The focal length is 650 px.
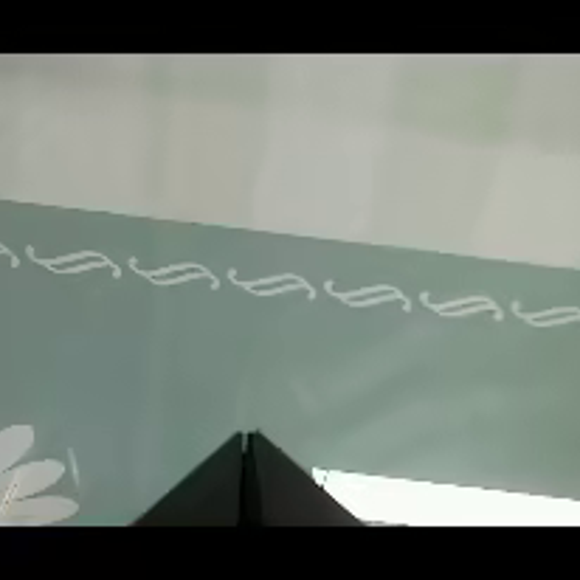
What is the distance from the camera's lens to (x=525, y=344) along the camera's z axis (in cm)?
26.6

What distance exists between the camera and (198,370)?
9.98 inches

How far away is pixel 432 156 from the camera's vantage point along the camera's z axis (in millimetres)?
235

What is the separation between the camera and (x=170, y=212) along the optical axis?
231 mm

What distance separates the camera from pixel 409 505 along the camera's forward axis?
287 mm

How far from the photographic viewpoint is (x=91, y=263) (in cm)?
23.5

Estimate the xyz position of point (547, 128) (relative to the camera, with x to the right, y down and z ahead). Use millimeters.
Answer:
(89, -56, 236)

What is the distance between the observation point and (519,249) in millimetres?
251

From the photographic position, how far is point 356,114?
227mm

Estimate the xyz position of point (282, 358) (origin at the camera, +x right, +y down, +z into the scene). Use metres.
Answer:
(-0.003, 0.028, 0.258)

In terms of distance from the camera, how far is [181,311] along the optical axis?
24.4 cm

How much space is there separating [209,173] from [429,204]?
0.263ft

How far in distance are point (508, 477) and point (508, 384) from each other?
4.8cm

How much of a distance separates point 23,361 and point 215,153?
11.0 cm

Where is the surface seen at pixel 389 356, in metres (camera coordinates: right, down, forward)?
(0.040, 0.027, 0.262)

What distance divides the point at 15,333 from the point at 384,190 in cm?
14.8

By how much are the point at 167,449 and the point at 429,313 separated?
0.120 metres

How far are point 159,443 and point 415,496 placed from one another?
0.116 metres
